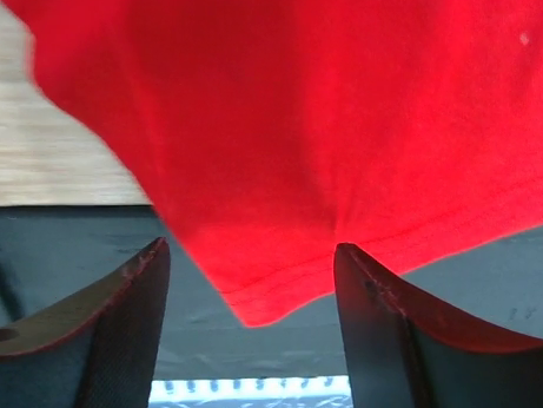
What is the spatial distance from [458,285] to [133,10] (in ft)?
0.50

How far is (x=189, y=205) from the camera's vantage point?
147mm

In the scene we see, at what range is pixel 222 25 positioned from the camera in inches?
4.35

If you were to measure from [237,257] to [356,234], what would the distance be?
4.2 cm

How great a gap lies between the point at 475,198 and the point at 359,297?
66 mm

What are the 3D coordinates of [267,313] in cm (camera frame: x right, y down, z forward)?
(-0.1, 4.3, 18.3)

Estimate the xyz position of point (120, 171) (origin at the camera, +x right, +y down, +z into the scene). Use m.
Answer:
(-0.046, -0.010, 0.140)

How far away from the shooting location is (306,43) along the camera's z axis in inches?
4.52

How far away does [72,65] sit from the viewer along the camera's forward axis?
113mm

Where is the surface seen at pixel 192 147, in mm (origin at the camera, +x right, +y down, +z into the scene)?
(-23, -16, 133)

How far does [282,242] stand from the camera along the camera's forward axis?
0.524 feet

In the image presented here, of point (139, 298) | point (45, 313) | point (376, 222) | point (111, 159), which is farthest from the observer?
point (376, 222)

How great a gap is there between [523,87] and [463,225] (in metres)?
0.05

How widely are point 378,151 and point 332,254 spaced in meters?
0.04

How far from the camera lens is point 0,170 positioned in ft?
0.45

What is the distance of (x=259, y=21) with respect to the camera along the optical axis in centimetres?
11.1

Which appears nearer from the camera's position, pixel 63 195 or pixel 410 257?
pixel 63 195

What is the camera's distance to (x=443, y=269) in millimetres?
177

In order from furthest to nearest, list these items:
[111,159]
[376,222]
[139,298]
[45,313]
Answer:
1. [376,222]
2. [111,159]
3. [139,298]
4. [45,313]

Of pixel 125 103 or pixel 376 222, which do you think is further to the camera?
pixel 376 222

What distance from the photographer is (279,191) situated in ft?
0.48

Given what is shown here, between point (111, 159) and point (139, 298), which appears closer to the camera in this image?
point (139, 298)
